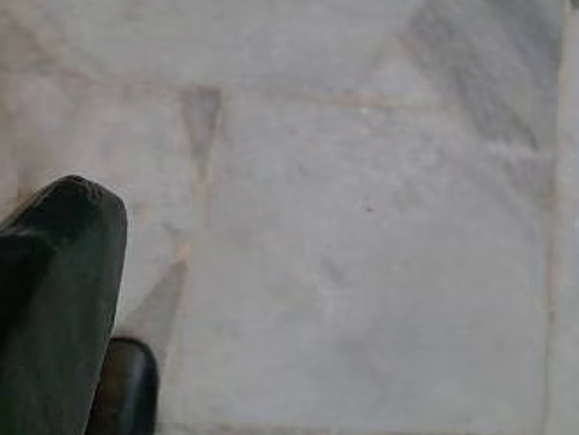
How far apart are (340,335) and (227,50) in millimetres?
298

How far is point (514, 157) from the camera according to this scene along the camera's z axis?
72.1 centimetres

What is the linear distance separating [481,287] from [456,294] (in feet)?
0.087

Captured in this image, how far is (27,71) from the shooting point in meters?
0.672

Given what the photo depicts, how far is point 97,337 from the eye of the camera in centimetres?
9.2

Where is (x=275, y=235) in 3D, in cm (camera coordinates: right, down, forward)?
(-1.3, 1.6, 69.0)

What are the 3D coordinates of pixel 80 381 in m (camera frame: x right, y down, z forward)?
(-0.025, 0.019, 0.086)

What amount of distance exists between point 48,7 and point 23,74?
0.070m

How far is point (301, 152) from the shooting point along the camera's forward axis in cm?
69.7

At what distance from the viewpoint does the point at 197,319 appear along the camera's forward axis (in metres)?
0.679

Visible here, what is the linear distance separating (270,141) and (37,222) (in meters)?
0.617

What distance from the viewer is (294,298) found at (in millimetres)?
689

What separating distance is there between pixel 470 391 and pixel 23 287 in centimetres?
68.5

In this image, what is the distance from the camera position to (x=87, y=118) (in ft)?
2.219

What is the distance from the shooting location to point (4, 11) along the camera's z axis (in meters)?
0.673

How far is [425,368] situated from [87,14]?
473mm

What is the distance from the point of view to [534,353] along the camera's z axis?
71.3 centimetres

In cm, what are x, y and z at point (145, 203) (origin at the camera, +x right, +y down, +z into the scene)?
(-13.6, -1.4, 67.8)
